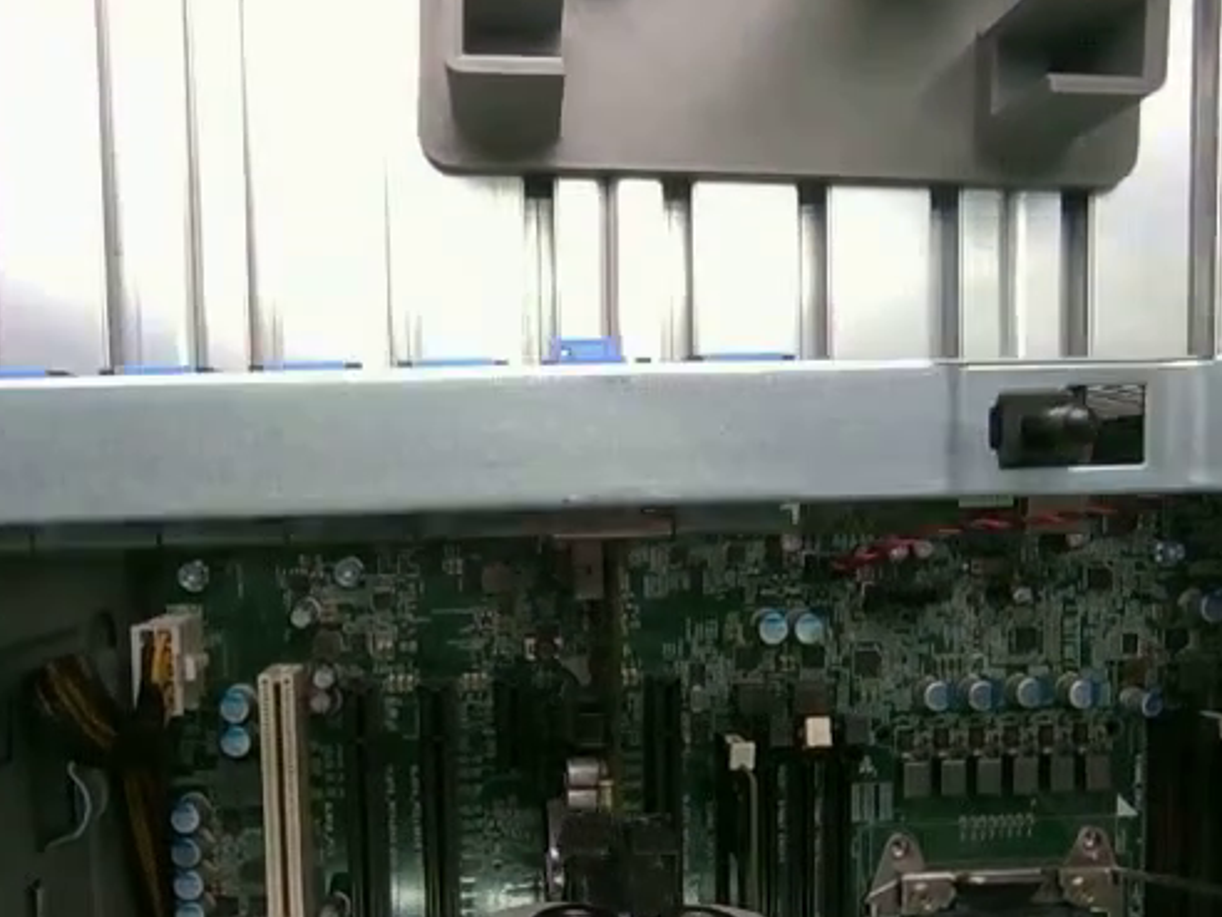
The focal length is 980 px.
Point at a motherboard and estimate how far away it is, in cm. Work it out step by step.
Pixel: (845, 714)
Edge pixels: (172, 766), (1145, 754)
Apparent size = sqrt((1145 - 172)**2 + (766 - 754)**2) = 973 px
Actual size ~ 27.2 cm
Distance = focal length * actual size / apparent size = 980 * 27.2 / 973 = 27.4 cm
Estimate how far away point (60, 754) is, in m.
0.220
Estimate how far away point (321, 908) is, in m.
0.262
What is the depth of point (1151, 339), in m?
0.290
